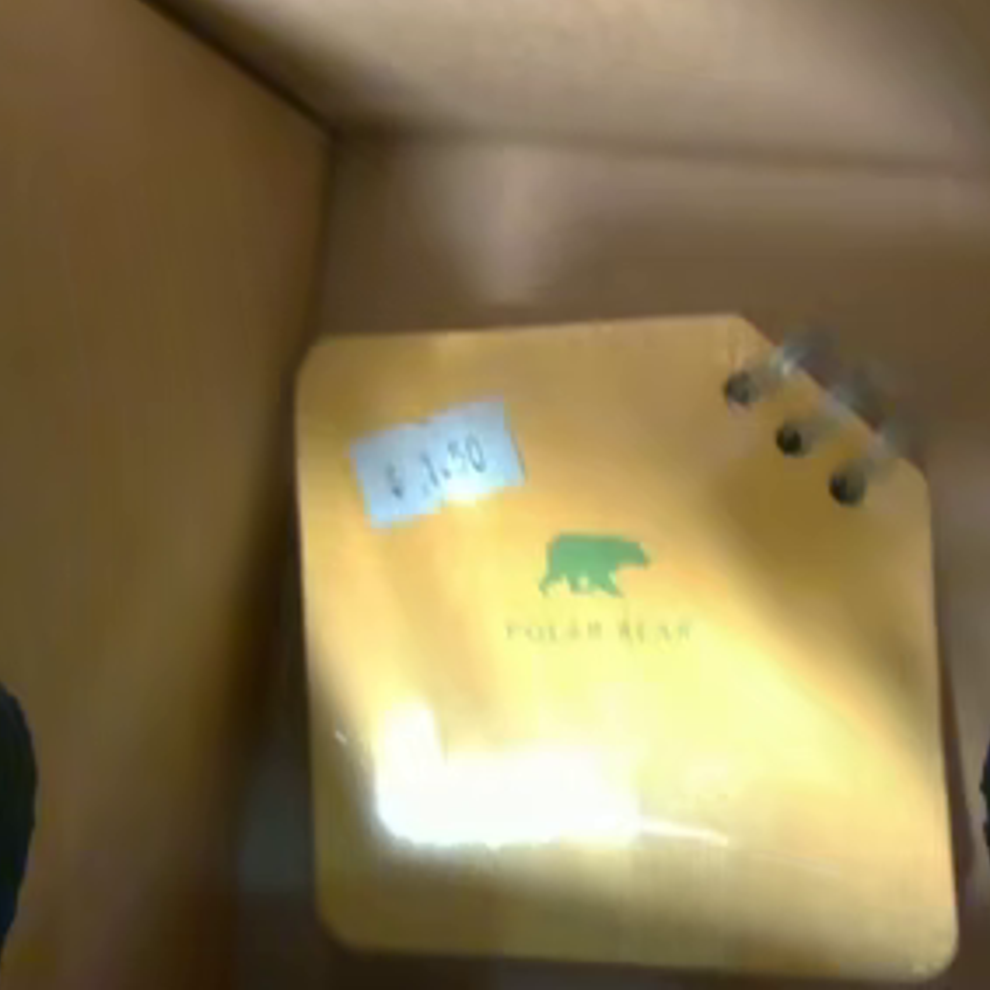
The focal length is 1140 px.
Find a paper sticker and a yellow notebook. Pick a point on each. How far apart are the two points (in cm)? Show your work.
Paper sticker: at (439, 463), depth ≈ 14.8 cm
Yellow notebook: at (631, 764), depth ≈ 14.1 cm
Gap in the image plane ≈ 4.4 cm
Depth gap = 14.8 − 14.1 = 0.7 cm
Straight-line distance = √(gap in the image plane² + depth gap²) = √(4.4² + 0.7²) = 4.5 cm
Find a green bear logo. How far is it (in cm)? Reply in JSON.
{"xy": [585, 554], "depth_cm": 14.4}
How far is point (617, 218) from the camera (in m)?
0.157
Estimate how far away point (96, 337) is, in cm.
11.5
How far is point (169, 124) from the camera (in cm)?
12.3
